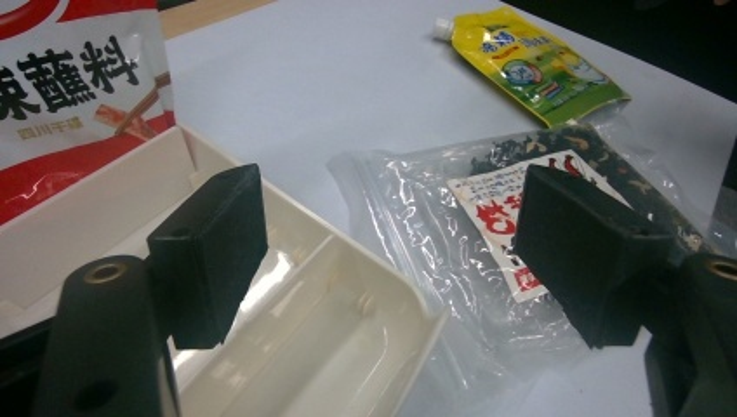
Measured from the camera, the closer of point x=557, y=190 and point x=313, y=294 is point x=557, y=190.
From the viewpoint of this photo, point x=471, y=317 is 24 cm away.
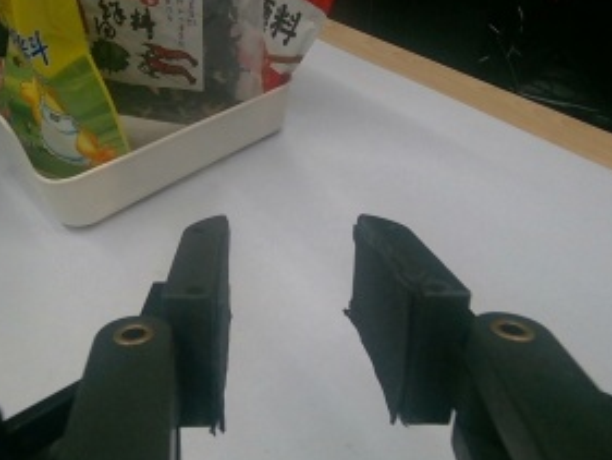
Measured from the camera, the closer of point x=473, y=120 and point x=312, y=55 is point x=473, y=120.
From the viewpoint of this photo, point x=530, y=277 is 32 cm away.
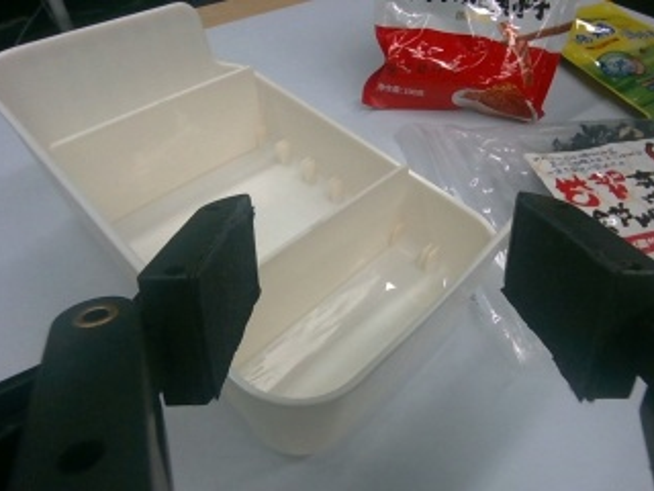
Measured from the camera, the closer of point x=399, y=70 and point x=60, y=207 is point x=60, y=207.
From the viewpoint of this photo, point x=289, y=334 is 22 cm away.
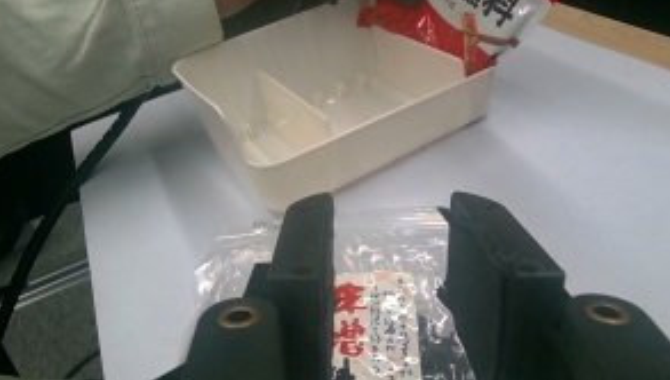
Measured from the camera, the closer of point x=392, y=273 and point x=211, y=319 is point x=211, y=319.
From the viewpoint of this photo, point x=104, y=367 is 30 cm away.
